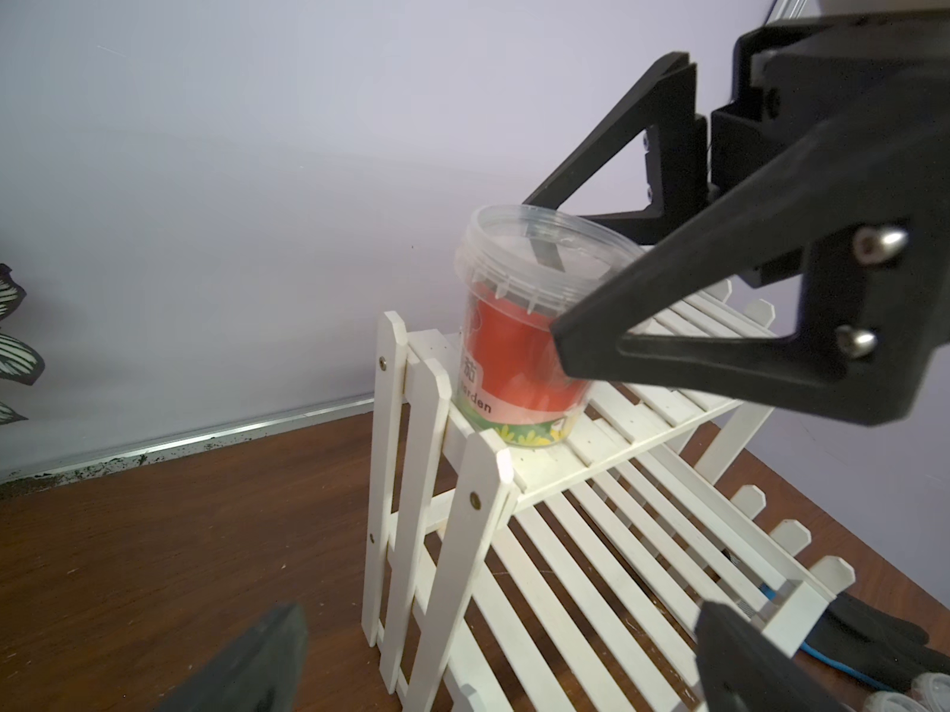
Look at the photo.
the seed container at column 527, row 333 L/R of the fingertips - Right.
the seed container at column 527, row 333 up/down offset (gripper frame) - Up 4.6 cm.
